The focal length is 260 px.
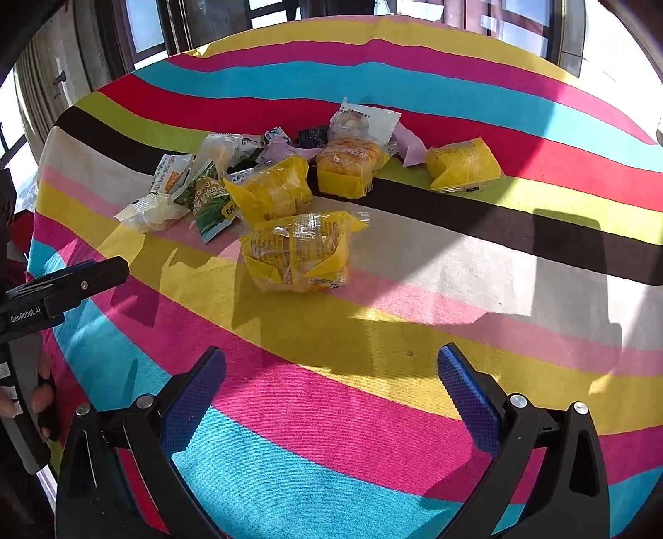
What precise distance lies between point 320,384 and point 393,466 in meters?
0.055

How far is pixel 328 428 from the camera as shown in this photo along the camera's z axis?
0.104 m

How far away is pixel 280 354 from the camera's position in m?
0.127

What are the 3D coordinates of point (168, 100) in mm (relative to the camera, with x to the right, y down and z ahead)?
(-268, -285, 276)

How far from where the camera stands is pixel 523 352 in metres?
0.114

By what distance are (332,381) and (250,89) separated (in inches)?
14.72

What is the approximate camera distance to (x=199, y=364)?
0.286 feet

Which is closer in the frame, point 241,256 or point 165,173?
point 241,256

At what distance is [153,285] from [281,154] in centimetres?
15.8

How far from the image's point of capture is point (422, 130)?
227mm

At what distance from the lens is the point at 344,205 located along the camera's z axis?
194 mm

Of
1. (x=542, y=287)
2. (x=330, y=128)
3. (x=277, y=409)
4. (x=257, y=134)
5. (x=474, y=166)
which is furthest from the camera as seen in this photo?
(x=257, y=134)

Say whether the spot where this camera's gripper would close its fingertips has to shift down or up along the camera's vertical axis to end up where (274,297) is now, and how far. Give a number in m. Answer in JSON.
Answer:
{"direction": "up", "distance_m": 0.023}

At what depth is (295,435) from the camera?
0.102 metres

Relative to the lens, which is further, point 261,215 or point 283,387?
point 261,215

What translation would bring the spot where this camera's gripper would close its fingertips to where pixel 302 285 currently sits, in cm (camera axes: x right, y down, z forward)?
(-1.7, -3.1, 0.5)

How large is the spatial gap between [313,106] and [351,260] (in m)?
0.223

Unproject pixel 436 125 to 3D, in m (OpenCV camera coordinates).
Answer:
(0.110, -0.159, 0.222)

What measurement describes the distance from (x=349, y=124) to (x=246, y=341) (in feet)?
0.718

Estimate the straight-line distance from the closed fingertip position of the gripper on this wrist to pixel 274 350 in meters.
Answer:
0.032

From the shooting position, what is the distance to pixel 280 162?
6.79 inches

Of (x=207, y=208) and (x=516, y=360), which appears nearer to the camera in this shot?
(x=516, y=360)

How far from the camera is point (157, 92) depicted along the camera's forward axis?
0.264 metres

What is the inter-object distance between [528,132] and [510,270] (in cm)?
17.7

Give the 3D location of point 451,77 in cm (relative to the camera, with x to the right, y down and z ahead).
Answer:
(13.7, -22.8, 20.3)

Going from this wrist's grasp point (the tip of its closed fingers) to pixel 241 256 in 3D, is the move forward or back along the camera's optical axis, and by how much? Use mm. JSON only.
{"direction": "forward", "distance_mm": 40}

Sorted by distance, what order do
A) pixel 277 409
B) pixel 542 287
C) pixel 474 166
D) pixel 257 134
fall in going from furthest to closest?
pixel 257 134, pixel 474 166, pixel 542 287, pixel 277 409
